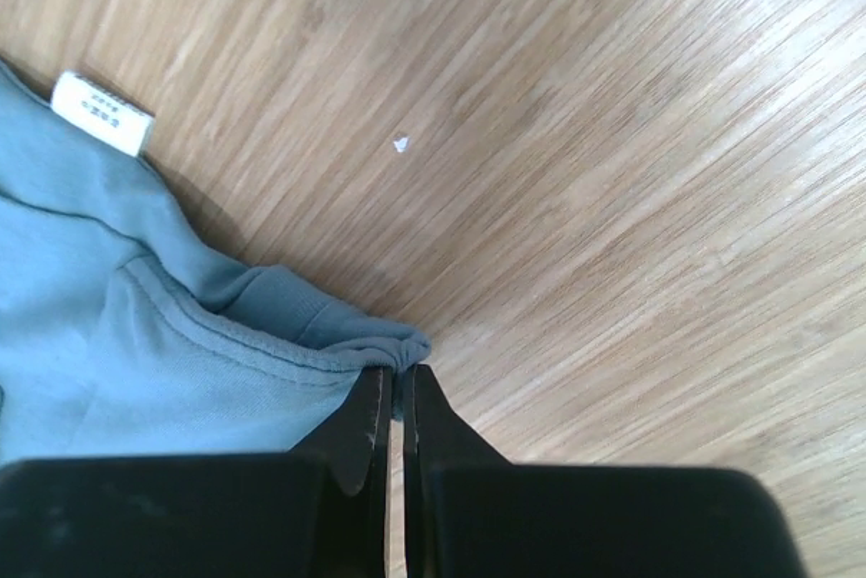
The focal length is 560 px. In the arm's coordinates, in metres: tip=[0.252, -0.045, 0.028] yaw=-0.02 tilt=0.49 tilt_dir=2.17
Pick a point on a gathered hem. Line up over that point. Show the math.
Gathered hem: pixel (367, 342)
Spot straight below the gripper: (414, 352)
Gap right in the image ≈ -0.011 m
Gap up in the image ≈ 0.005 m
Image right, in the arm's axes = (cos(yaw), sin(yaw)) = (cos(-0.02), sin(-0.02)) = (1.000, -0.020)
Image up, in the arm's axes = (-sin(yaw), cos(yaw)) = (0.020, 1.000)
Move = gap right · image right + gap up · image up = -0.011 · (1.000, -0.020) + 0.005 · (0.020, 1.000) = (-0.011, 0.005) m
Goal = tip + move = (0.252, -0.045) + (-0.011, 0.005) = (0.241, -0.040) m
Distance to move = √((-0.011)² + 0.005²) = 0.012 m
Lined up before moving (within 0.02 m)? 0.012 < 0.02, so yes
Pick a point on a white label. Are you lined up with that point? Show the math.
White label: pixel (101, 109)
Spot straight below the gripper: (414, 352)
Gap right in the image ≈ -0.090 m
Gap up in the image ≈ 0.062 m
Image right, in the arm's axes = (cos(yaw), sin(yaw)) = (cos(-0.02), sin(-0.02)) = (1.000, -0.020)
Image up, in the arm's axes = (-sin(yaw), cos(yaw)) = (0.020, 1.000)
Move = gap right · image right + gap up · image up = -0.090 · (1.000, -0.020) + 0.062 · (0.020, 1.000) = (-0.089, 0.064) m
Goal = tip + move = (0.252, -0.045) + (-0.089, 0.064) = (0.163, 0.019) m
Distance to move = √((-0.089)² + 0.064²) = 0.110 m
Lined up (within 0.02 m)? 0.110 ≥ 0.02, so no
